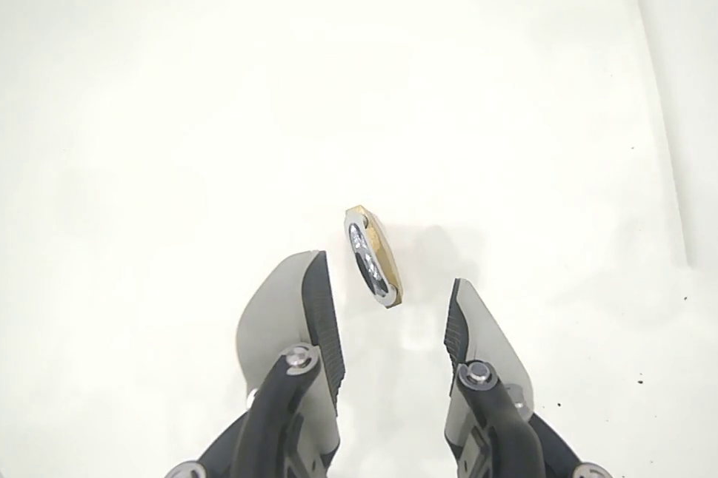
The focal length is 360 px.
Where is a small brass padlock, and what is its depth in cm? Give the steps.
Position in the image: (371, 252)
Edge pixels: (354, 206), (394, 306)
Apparent size = √((394 - 354)² + (306 - 206)²) = 108 px
Physical size ≈ 4.1 cm
Distance from the camera = focal length × physical size / apparent size = 360 × 4.1 / 108 = 13.7 cm
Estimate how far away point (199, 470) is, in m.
0.07
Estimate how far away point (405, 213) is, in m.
0.18
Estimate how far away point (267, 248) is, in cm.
18.5
